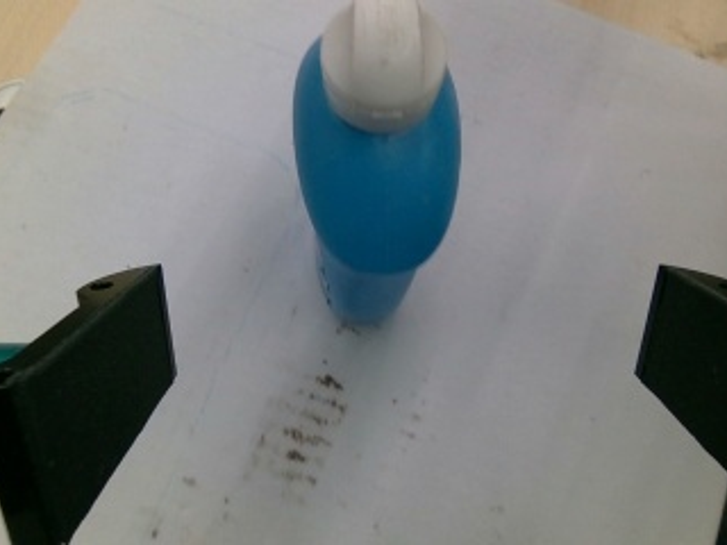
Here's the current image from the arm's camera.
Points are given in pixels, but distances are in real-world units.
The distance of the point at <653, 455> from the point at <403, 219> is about 246 millimeters.
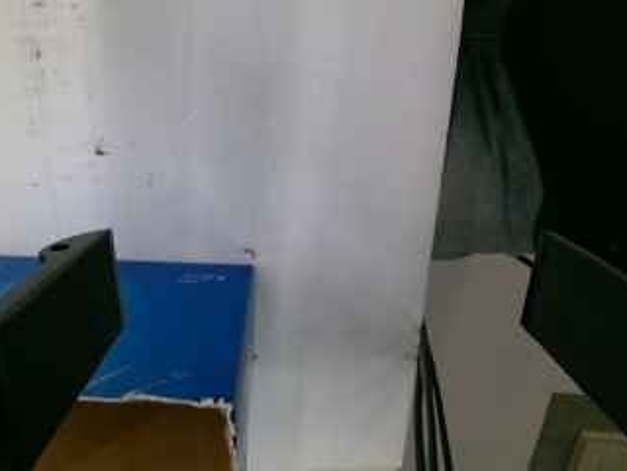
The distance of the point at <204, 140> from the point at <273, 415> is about 247 millimeters.
